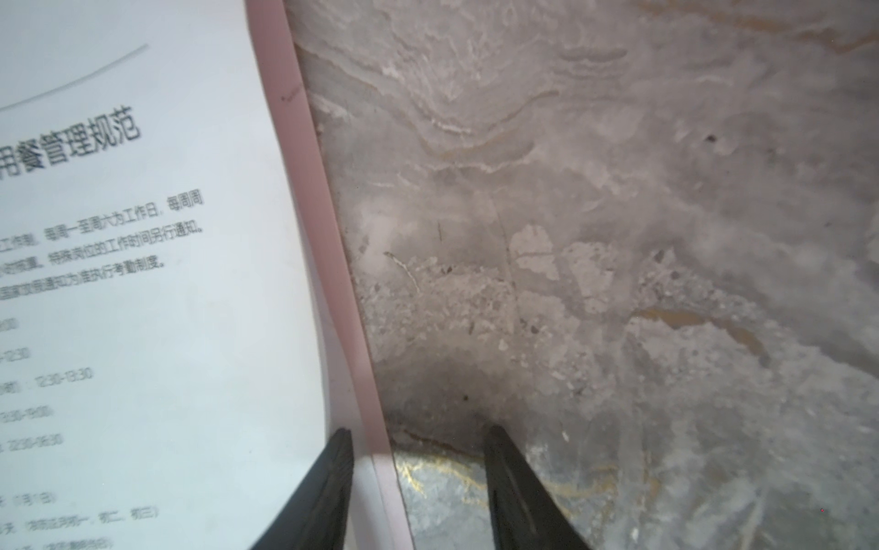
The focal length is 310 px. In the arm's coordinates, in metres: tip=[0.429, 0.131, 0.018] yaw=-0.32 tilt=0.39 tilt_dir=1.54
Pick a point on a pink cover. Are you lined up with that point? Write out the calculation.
Pink cover: at (282, 83)
Where the gripper would land: (416, 436)
Gap right in the image ≈ -0.039 m
Gap up in the image ≈ 0.102 m
Image right, in the arm's axes = (cos(yaw), sin(yaw)) = (cos(-0.32), sin(-0.32)) = (0.949, -0.315)
Image up, in the arm's axes = (-sin(yaw), cos(yaw)) = (0.315, 0.949)
Move = gap right × image right + gap up × image up = -0.039 × (0.949, -0.315) + 0.102 × (0.315, 0.949) = (-0.005, 0.109) m
Target = tip + move = (0.429, 0.131) + (-0.005, 0.109) = (0.424, 0.240) m
Distance to move = √((-0.005)² + 0.109²) = 0.109 m
Lined up (within 0.02 m)? 0.109 ≥ 0.02, so no
